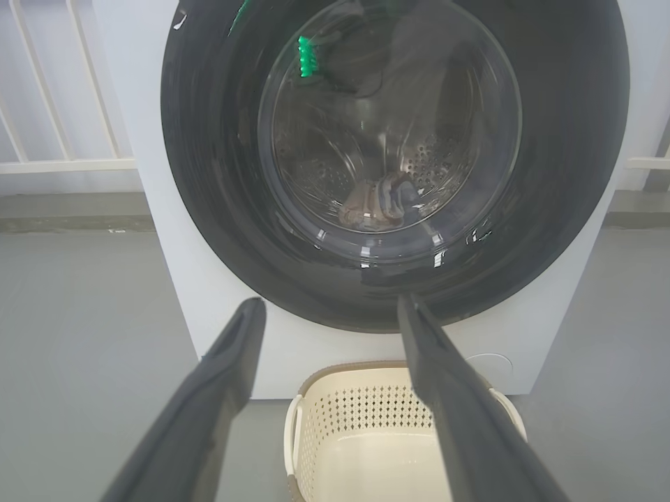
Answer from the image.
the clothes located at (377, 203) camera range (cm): 44.2
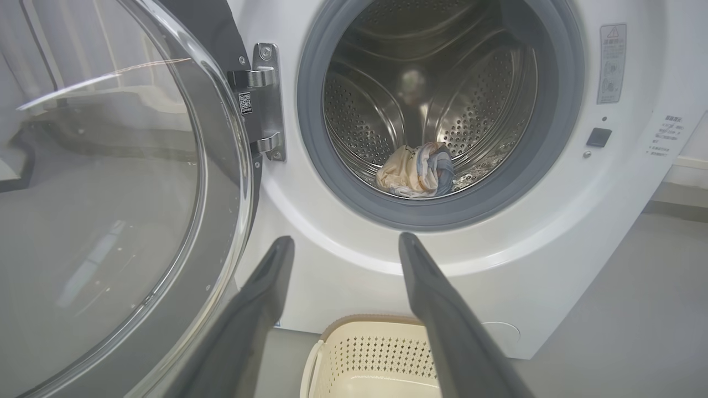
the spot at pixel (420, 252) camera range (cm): 9.1
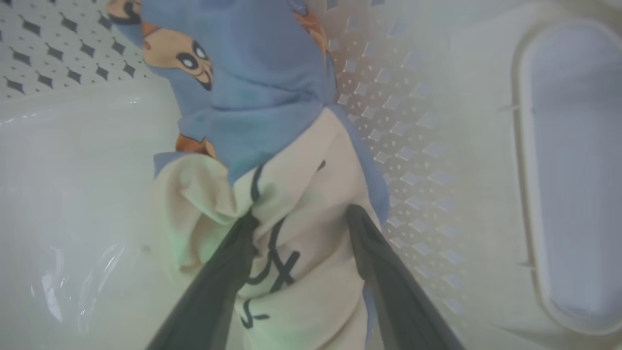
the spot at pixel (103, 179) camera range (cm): 13.7
